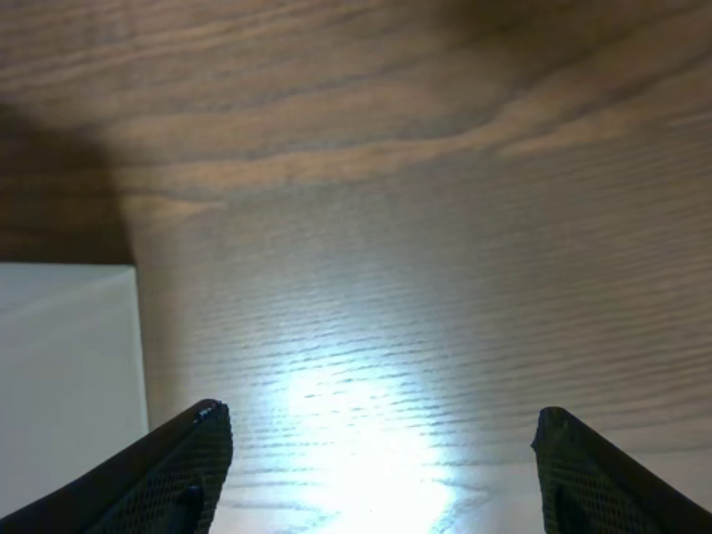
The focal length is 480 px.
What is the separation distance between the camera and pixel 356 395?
0.856 ft

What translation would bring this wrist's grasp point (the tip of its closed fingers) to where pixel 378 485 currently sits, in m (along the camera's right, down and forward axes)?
(0.009, 0.088, 0.174)

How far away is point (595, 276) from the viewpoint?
0.758 ft

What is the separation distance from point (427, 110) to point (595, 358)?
15.0 cm

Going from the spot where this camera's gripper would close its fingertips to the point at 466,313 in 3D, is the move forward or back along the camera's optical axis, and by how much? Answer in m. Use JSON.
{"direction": "forward", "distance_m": 0.149}

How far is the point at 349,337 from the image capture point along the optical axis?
256 millimetres

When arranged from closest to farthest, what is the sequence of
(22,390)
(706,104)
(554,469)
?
(554,469)
(22,390)
(706,104)

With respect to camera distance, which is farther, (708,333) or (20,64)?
(20,64)

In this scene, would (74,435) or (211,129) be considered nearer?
(74,435)

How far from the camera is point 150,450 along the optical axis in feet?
0.232

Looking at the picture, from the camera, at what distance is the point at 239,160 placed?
9.74 inches

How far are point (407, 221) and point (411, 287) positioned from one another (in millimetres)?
33

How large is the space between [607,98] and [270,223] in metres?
0.173

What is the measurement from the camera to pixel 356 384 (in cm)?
26.0

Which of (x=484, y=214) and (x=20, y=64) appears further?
(x=20, y=64)

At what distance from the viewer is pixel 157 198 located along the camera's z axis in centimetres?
25.7

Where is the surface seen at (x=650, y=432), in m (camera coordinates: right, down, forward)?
(0.153, 0.086, 0.241)

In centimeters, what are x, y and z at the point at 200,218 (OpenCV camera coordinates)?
(-8.1, -2.5, 25.6)

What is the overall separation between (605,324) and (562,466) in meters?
0.178

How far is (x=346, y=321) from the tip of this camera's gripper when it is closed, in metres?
0.160

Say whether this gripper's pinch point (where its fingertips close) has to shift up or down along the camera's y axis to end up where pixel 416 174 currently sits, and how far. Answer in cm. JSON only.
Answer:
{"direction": "up", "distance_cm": 8.0}

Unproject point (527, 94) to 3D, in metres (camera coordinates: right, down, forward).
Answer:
(0.081, -0.081, 0.221)

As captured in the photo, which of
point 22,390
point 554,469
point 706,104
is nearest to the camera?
point 554,469

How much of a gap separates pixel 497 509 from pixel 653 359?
11.6cm

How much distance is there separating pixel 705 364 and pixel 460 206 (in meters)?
0.146

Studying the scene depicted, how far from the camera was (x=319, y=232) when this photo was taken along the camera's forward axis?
0.813 feet

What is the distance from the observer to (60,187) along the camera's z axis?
0.868ft
